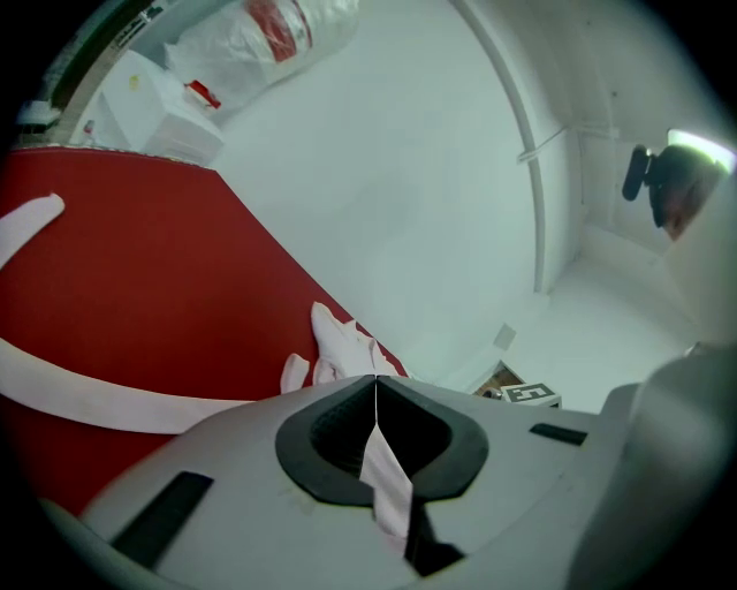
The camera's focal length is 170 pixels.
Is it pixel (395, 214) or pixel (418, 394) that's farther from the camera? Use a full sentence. Comparing pixel (418, 394) and pixel (395, 214), the more distant object is pixel (395, 214).
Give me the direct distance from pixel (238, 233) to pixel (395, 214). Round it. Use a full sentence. Pixel (238, 233) and pixel (395, 214) are 0.50 meters apart.
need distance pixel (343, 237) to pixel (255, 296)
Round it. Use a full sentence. The 3D distance between pixel (343, 237) and pixel (255, 296) comes to 0.40 meters.
